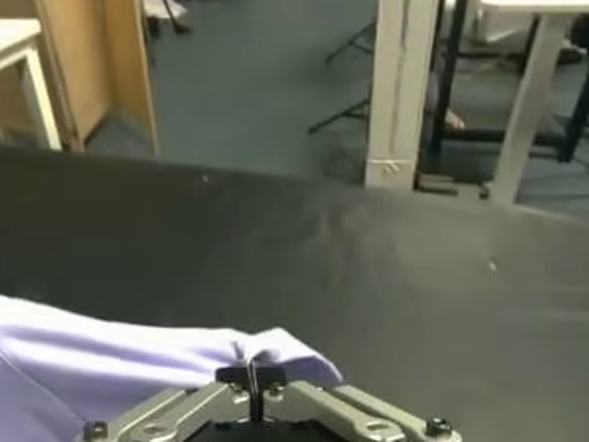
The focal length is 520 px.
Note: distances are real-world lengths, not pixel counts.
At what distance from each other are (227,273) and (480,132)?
6.751ft

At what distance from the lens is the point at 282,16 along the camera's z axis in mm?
4221

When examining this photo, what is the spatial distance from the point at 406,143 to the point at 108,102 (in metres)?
1.70

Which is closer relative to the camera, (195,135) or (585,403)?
(585,403)

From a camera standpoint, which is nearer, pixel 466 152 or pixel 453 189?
pixel 453 189

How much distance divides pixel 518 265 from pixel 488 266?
2.4 centimetres

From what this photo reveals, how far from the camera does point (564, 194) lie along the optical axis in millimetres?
2074

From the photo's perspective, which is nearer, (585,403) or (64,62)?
(585,403)

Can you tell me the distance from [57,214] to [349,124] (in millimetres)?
2173

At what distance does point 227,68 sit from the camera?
10.676 feet

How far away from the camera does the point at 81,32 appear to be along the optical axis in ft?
7.04

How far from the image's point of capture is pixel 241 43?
367.5 cm

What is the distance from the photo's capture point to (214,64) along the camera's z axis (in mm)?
3315

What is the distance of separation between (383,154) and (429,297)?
89.6 cm

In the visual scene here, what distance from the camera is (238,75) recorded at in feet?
10.31

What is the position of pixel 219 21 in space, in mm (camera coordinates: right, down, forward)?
(-608, -1575, 4161)

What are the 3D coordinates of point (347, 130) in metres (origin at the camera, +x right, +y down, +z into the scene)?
(0.236, -0.416, 2.506)

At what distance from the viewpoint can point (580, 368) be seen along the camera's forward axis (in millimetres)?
363

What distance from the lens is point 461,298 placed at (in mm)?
415

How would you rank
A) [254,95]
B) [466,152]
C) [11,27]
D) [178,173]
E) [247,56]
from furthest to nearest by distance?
[247,56] → [254,95] → [466,152] → [11,27] → [178,173]

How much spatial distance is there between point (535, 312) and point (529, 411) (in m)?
0.09

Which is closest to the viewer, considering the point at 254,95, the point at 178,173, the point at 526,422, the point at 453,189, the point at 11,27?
the point at 526,422

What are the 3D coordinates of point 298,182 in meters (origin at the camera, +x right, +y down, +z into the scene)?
(0.002, -0.039, 0.555)
